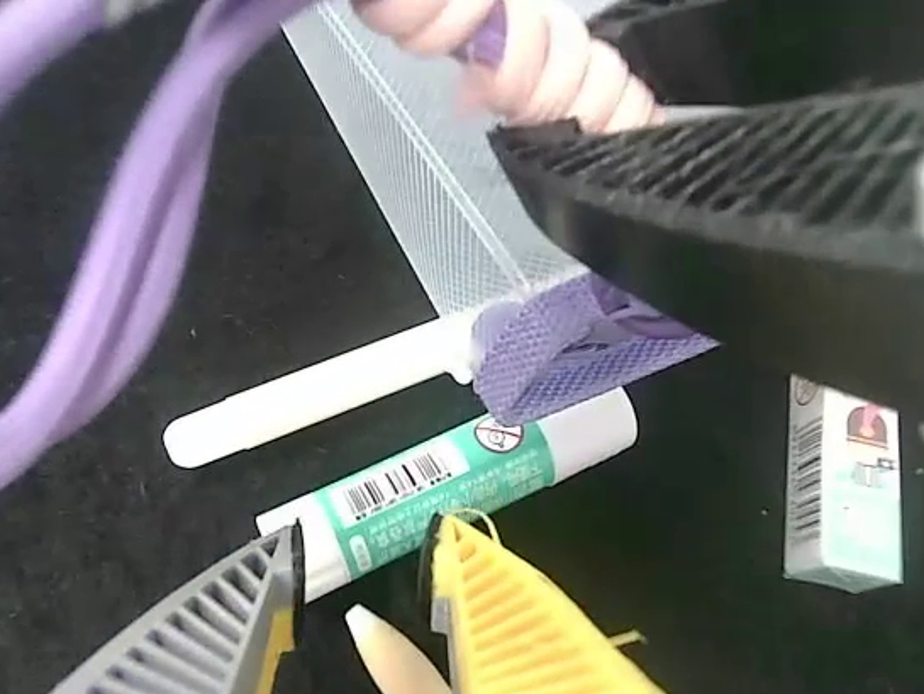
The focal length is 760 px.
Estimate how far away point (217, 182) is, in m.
0.24
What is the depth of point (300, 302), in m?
0.22
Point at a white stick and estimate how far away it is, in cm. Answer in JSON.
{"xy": [317, 394], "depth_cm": 19.0}
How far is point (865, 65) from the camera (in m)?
0.10
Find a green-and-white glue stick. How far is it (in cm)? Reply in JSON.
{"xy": [445, 487], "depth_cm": 18.3}
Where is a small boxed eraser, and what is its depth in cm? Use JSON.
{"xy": [843, 484], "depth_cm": 18.5}
